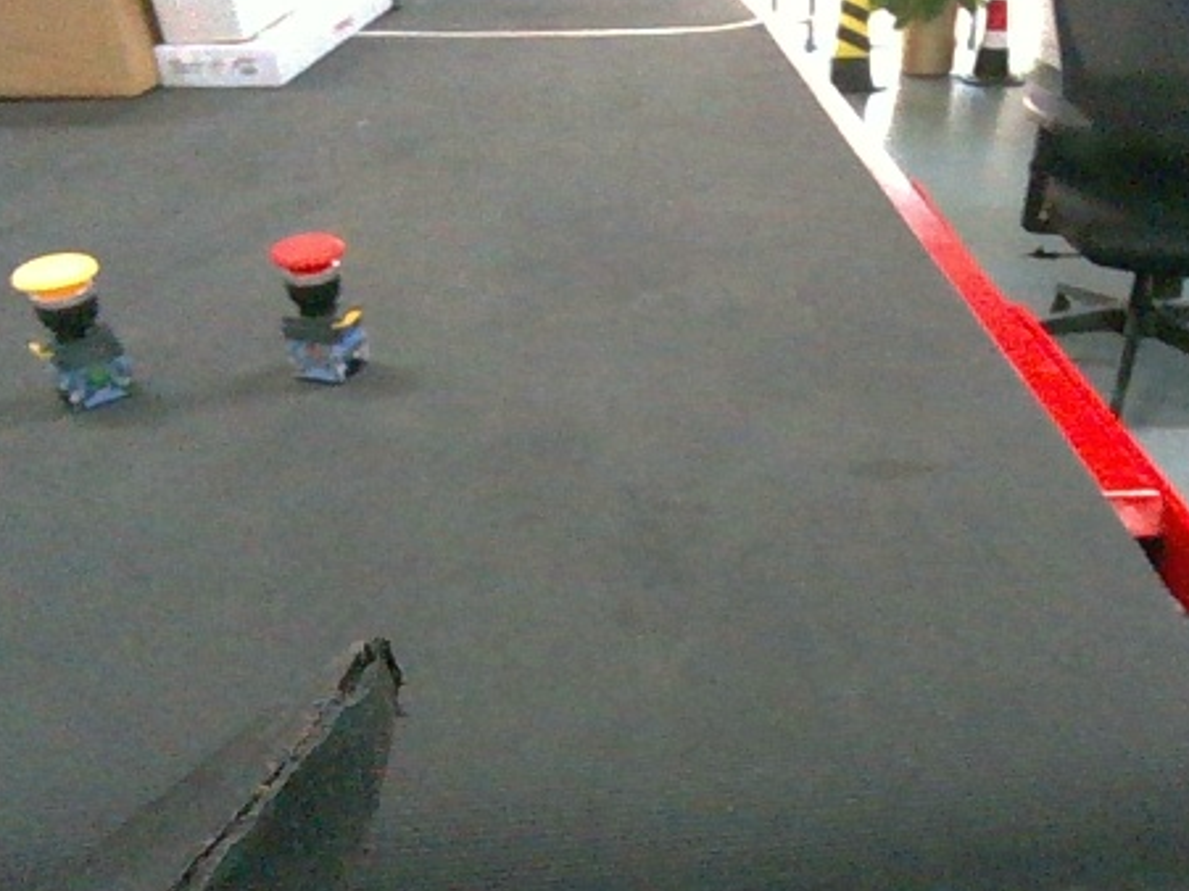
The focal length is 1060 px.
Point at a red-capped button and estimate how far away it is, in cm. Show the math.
Location: (312, 251)
Endpoints: (270, 254), (341, 254)
Apparent size = 341 - 270 = 71 px
Physical size ≈ 3.8 cm
Distance from the camera = focal length · physical size / apparent size = 1060 · 3.8 / 71 = 56.7 cm
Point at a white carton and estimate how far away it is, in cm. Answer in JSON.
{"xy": [336, 9], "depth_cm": 141.4}
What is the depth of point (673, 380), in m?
0.62
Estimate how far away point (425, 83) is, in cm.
123.8
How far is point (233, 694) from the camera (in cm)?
40.1
